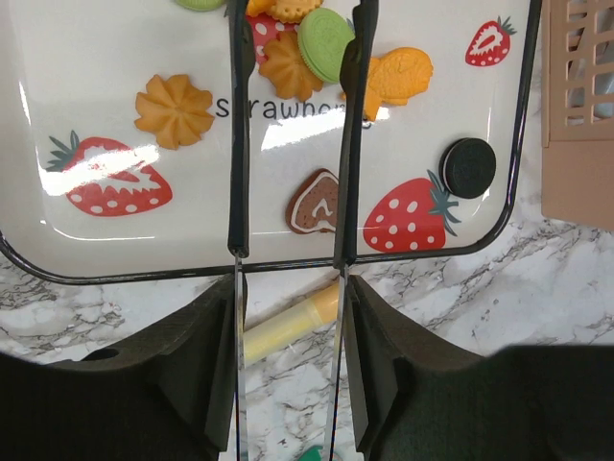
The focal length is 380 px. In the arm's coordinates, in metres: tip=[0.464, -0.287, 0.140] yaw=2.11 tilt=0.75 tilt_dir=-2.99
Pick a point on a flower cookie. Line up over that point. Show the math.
Flower cookie: pixel (174, 106)
Spot straight below the gripper: (244, 233)
Error right in the image ≈ -0.040 m
Error up in the image ≈ 0.080 m
Image right, in the arm's axes = (cos(yaw), sin(yaw)) = (cos(2.11), sin(2.11)) = (-0.513, 0.858)
Image up, in the arm's axes = (-sin(yaw), cos(yaw)) = (-0.858, -0.513)
Move = error right · image right + error up · image up = -0.040 · (-0.513, 0.858) + 0.080 · (-0.858, -0.513) = (-0.048, -0.075) m
New position = tip + move = (0.464, -0.287) + (-0.048, -0.075) = (0.416, -0.362) m
Distance to move = √((-0.048)² + (-0.075)²) = 0.089 m
Already lined up (within 0.02 m)? 0.089 ≥ 0.02, so no
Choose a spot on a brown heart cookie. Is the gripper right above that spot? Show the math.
Brown heart cookie: pixel (312, 206)
Spot straight below the gripper: (244, 233)
Error right in the image ≈ 0.044 m
Error up in the image ≈ 0.018 m
Image right, in the arm's axes = (cos(yaw), sin(yaw)) = (cos(2.11), sin(2.11)) = (-0.513, 0.858)
Image up, in the arm's axes = (-sin(yaw), cos(yaw)) = (-0.858, -0.513)
Move = error right · image right + error up · image up = 0.044 · (-0.513, 0.858) + 0.018 · (-0.858, -0.513) = (-0.038, 0.029) m
New position = tip + move = (0.464, -0.287) + (-0.038, 0.029) = (0.426, -0.258) m
Distance to move = √((-0.038)² + 0.029²) = 0.048 m
Lined up (within 0.02 m)? 0.048 ≥ 0.02, so no
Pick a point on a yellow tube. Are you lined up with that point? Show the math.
Yellow tube: pixel (267, 338)
Spot straight below the gripper: (244, 233)
Error right in the image ≈ 0.011 m
Error up in the image ≈ -0.074 m
Image right, in the arm's axes = (cos(yaw), sin(yaw)) = (cos(2.11), sin(2.11)) = (-0.513, 0.858)
Image up, in the arm's axes = (-sin(yaw), cos(yaw)) = (-0.858, -0.513)
Move = error right · image right + error up · image up = 0.011 · (-0.513, 0.858) + (-0.074) · (-0.858, -0.513) = (0.058, 0.047) m
New position = tip + move = (0.464, -0.287) + (0.058, 0.047) = (0.522, -0.240) m
Distance to move = √(0.058² + 0.047²) = 0.075 m
Lined up (within 0.02 m)? 0.075 ≥ 0.02, so no
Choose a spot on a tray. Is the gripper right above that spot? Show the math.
Tray: pixel (80, 60)
Spot straight below the gripper: (244, 233)
Error right in the image ≈ -0.087 m
Error up in the image ≈ 0.103 m
Image right, in the arm's axes = (cos(yaw), sin(yaw)) = (cos(2.11), sin(2.11)) = (-0.513, 0.858)
Image up, in the arm's axes = (-sin(yaw), cos(yaw)) = (-0.858, -0.513)
Move = error right · image right + error up · image up = -0.087 · (-0.513, 0.858) + 0.103 · (-0.858, -0.513) = (-0.044, -0.127) m
New position = tip + move = (0.464, -0.287) + (-0.044, -0.127) = (0.420, -0.414) m
Distance to move = √((-0.044)² + (-0.127)²) = 0.134 m
Lined up (within 0.02 m)? 0.134 ≥ 0.02, so no
